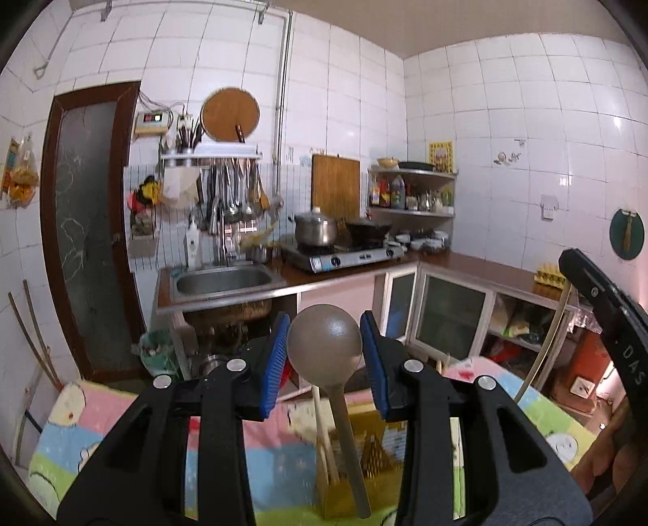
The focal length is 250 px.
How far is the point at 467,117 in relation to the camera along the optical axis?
158.5cm

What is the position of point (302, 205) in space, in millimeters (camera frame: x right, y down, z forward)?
(-143, -350, 1664)

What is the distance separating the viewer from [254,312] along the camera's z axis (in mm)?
1084

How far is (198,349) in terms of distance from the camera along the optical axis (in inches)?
53.51

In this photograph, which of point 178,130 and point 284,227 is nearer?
point 178,130

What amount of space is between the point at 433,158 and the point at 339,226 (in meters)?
1.13

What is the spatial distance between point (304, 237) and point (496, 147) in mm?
1613

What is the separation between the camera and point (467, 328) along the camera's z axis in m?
1.32

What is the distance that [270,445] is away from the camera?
31.0cm

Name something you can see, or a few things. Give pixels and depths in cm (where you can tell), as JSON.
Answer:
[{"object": "grey spoon", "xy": [324, 344], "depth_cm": 10.5}, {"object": "yellow holder", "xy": [365, 465]}]

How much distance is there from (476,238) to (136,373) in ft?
8.77

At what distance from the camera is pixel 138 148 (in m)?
1.00

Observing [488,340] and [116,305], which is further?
[488,340]

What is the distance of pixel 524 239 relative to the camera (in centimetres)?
139.2

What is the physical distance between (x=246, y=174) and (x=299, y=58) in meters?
0.99

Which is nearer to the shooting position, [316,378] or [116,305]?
[316,378]

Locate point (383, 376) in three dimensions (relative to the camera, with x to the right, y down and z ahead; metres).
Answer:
(0.019, 0.039, 0.073)

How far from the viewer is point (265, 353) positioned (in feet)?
0.28
